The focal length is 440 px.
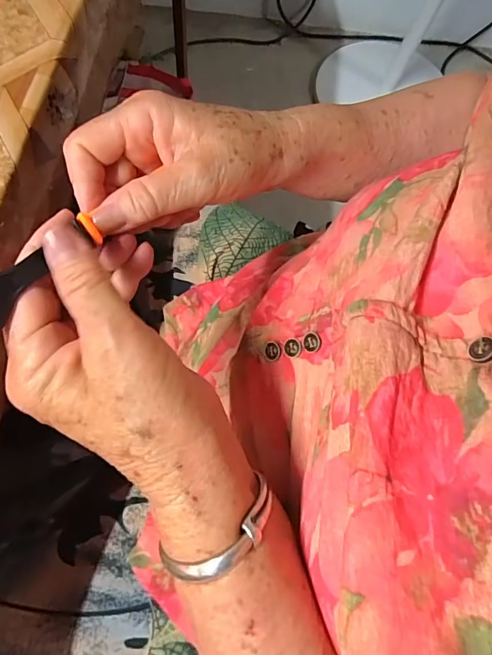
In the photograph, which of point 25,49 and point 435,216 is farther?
point 25,49

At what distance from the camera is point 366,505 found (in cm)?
16.8

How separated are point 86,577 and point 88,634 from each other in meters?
0.035

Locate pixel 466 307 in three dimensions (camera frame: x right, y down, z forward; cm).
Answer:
(9.2, -1.1, 19.6)

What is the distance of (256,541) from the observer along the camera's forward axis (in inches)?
7.65

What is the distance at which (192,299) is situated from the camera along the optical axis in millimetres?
438

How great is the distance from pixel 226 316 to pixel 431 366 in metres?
0.234

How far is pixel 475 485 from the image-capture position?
16.5cm

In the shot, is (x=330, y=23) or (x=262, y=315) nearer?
(x=262, y=315)

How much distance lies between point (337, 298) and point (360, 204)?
63 mm

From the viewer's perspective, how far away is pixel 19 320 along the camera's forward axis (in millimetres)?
185

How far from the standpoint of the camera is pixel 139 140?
20.4 cm

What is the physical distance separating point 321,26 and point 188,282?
1385 mm

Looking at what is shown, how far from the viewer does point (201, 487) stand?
185 millimetres

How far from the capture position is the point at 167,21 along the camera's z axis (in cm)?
139.6

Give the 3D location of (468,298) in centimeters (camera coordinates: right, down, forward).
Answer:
(9.3, -1.5, 19.5)

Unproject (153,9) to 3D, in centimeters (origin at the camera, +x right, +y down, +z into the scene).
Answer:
(-34.1, -119.0, 140.5)

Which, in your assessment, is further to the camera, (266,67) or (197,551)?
(266,67)

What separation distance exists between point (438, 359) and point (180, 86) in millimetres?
1015

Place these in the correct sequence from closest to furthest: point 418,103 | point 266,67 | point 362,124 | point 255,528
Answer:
point 255,528 < point 362,124 < point 418,103 < point 266,67

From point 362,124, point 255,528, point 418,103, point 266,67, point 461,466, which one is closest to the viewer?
point 461,466

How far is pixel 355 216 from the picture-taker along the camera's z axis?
0.261 metres

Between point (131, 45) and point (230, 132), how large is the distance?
142.7cm
